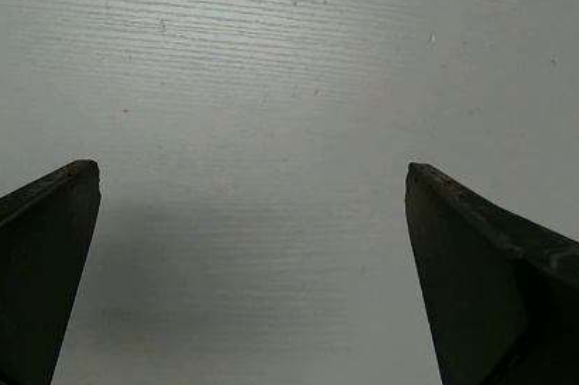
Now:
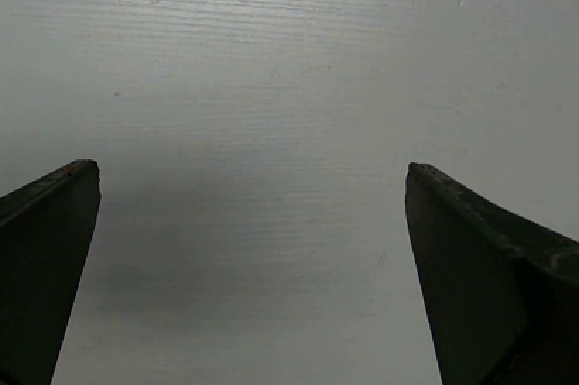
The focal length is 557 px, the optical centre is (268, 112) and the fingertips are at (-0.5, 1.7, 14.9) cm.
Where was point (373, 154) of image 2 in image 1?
[356, 172]
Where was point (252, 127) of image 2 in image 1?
[245, 144]
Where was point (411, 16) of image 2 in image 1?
[388, 48]
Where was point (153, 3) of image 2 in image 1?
[161, 31]
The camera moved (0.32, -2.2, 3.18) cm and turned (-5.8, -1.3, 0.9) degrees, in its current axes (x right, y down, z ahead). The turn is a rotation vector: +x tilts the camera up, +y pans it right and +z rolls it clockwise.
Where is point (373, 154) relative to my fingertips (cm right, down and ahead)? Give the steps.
Same point in image 1: (356, 172)
Lens distortion: small
With the camera's turn undone = (356, 172) rotated by (5.8, 1.3, -0.9) degrees = (369, 114)
Disparity in y = 114 - 154 = -40 px
Pixels from centre = 114 - 112 = 2 px
Depth = (focal length * move down - pixels from centre * move ahead) / disparity = (557 * (-2.2) - 2 * 3.18) / (-40) = (-1225.4 - 6.36) / (-40) = -1231.76 / (-40) = 30.8 cm
Right of the camera = (x - centre x) * depth / focal length = (373 - 268) * 30.8 / 557 = 5.8 cm
Down from the camera = (y - centre y) * depth / focal length = (154 - 112) * 30.8 / 557 = 2.3 cm
Offset = (right, down, depth) - fingertips = (5.8, 2.3, 30.8) - (-0.5, 1.7, 14.9) = (6.3, 0.6, 15.9) cm
Between the fingers? no
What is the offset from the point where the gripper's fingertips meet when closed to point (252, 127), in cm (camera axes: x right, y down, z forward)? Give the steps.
Same point in image 1: (245, 144)
Lens distortion: small
With the camera's turn undone = (245, 144) rotated by (5.8, 1.3, -0.9) degrees = (258, 88)
Disparity in y = 88 - 127 = -39 px
Pixels from centre = 88 - 112 = -24 px
Depth = (focal length * move down - pixels from centre * move ahead) / disparity = (557 * (-2.2) - (-24) * 3.18) / (-39) = (-1225.4 - (-76.32)) / (-39) = -1149.08 / (-39) = 29.5 cm
Right of the camera = (x - centre x) * depth / focal length = (252 - 268) * 29.5 / 557 = -0.8 cm
Down from the camera = (y - centre y) * depth / focal length = (127 - 112) * 29.5 / 557 = 0.8 cm
Offset = (right, down, depth) - fingertips = (-0.8, 0.8, 29.5) - (-0.5, 1.7, 14.9) = (-0.3, -0.9, 14.6) cm
Between the fingers? no
